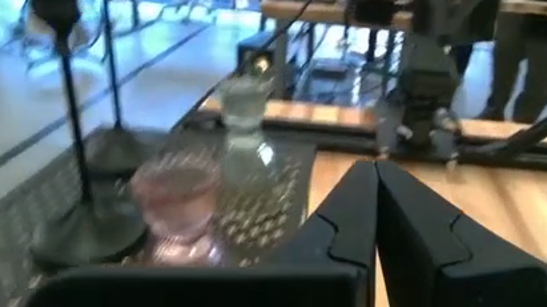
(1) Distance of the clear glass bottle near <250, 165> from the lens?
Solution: about 36.4 cm
